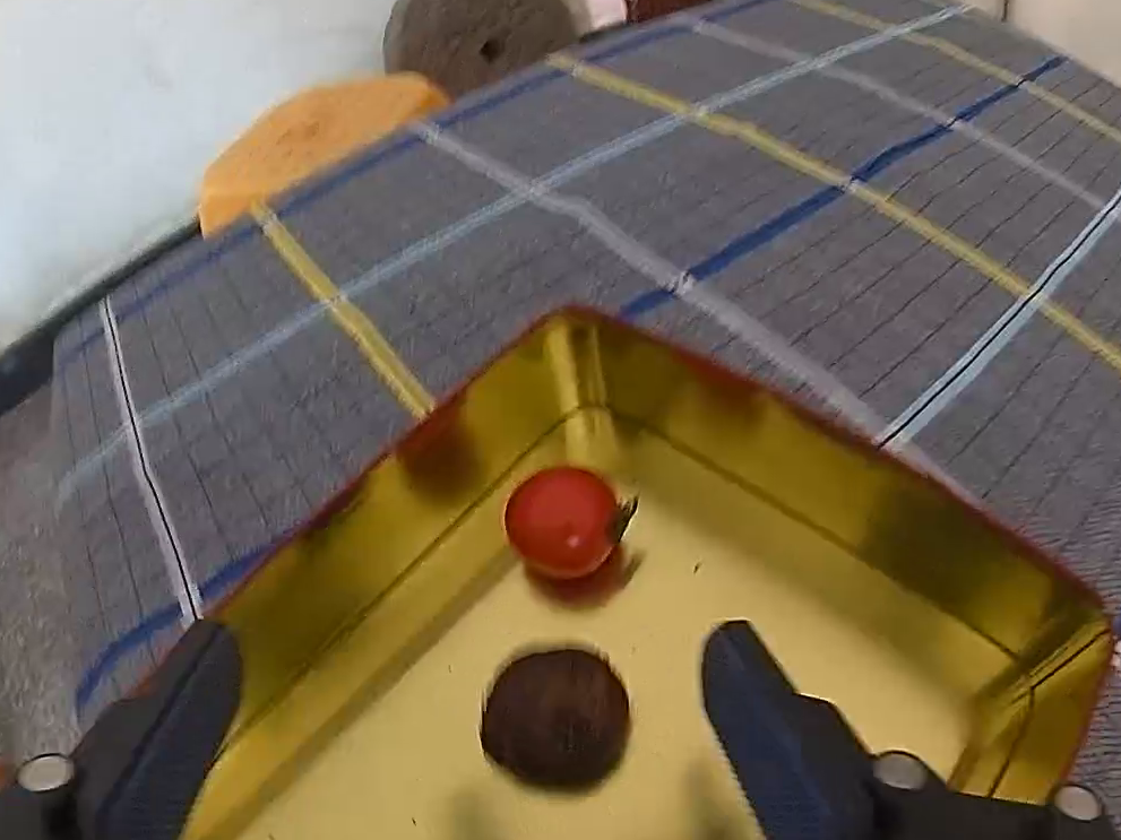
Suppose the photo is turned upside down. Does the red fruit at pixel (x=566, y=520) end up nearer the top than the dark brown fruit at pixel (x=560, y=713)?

no

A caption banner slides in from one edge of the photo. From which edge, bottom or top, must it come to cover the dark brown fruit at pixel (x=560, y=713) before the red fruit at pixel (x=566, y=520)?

bottom

